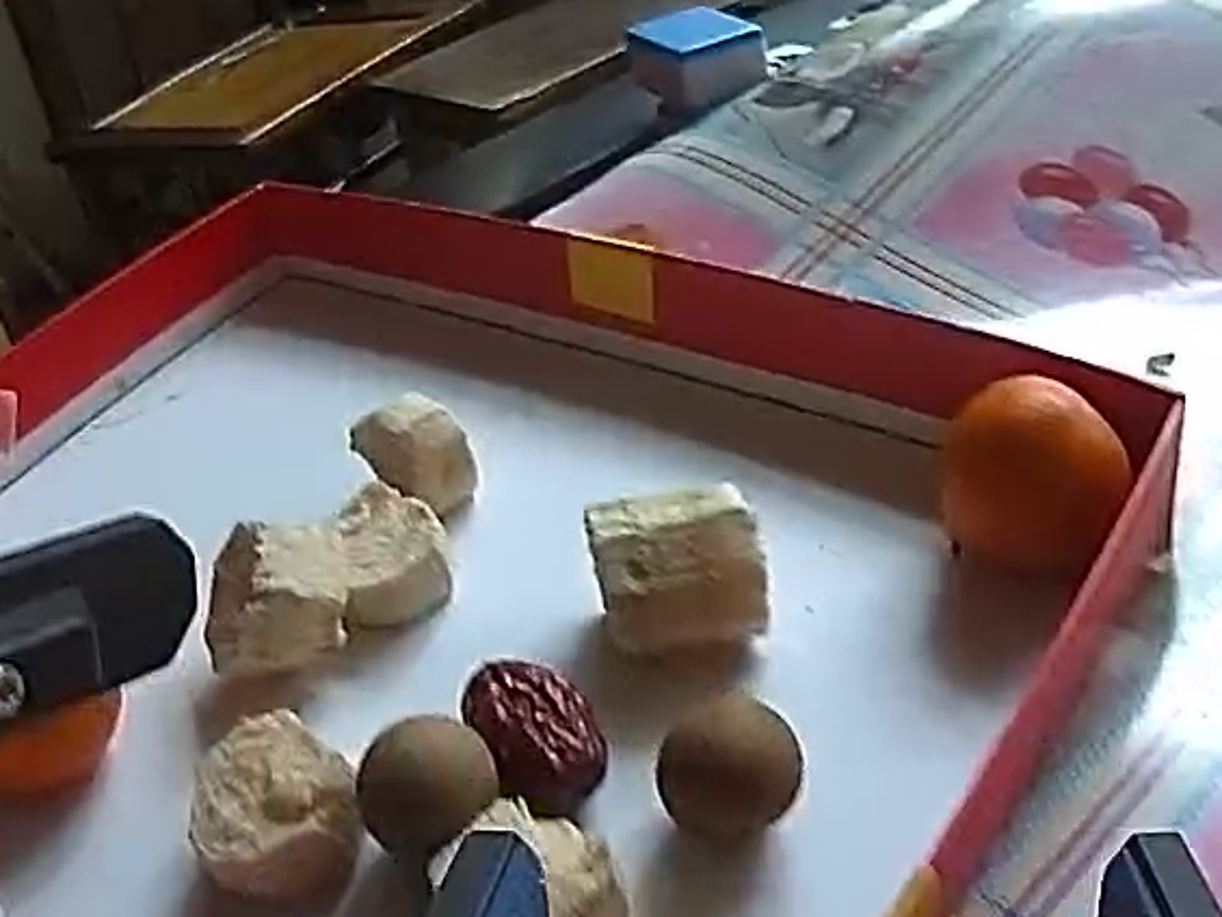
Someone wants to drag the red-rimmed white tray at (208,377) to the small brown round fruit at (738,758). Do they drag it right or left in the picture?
right

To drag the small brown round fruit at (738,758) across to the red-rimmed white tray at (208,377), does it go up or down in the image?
up

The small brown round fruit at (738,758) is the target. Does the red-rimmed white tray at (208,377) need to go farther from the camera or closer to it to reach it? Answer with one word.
closer

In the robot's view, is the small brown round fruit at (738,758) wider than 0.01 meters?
yep

